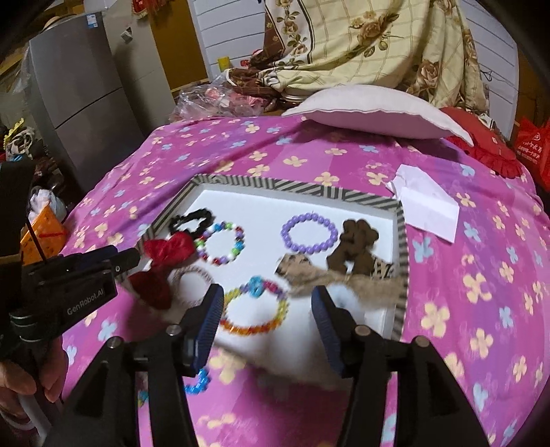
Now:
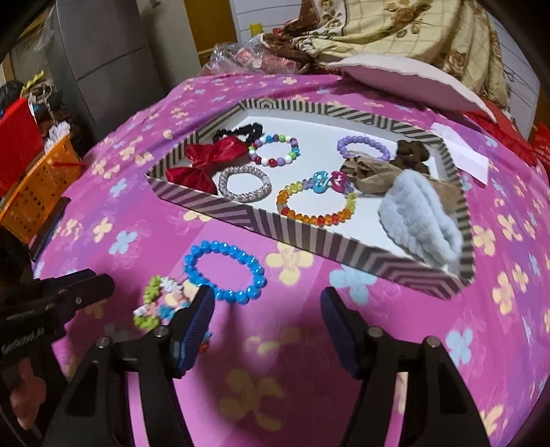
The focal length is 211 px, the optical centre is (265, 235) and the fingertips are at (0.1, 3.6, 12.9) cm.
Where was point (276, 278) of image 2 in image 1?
[217, 377]
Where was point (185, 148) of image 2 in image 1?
[143, 244]
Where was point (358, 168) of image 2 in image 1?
[289, 274]
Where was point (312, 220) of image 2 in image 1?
[244, 331]
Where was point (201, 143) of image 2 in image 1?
[157, 237]
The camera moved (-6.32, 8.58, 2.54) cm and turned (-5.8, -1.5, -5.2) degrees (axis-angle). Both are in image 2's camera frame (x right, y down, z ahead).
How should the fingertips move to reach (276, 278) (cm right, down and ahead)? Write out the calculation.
In image 1: (217, 377)
Lens distortion: too large to triangulate
Depth ~ 15.9 cm
Right of the camera = (x - centre x) * depth / focal length = (276 - 265) * 15.9 / 211 = 0.8 cm
Down from the camera = (y - centre y) * depth / focal length = (278 - 235) * 15.9 / 211 = 3.2 cm
From the fingertips = (right, down, depth) - fingertips = (0.8, 3.2, 15.9) - (0.1, 3.6, 12.9) = (0.7, -0.4, 3.0) cm
Between the fingers? no
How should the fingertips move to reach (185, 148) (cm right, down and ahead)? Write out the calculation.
In image 1: (143, 244)
Lens distortion: too large to triangulate
Depth ~ 24.9 cm
Right of the camera ~ -10.7 cm
Down from the camera ~ -11.6 cm
From the fingertips = (right, down, depth) - fingertips = (-10.7, -11.6, 24.9) - (0.1, 3.6, 12.9) = (-10.8, -15.2, 12.0) cm
Between the fingers? no
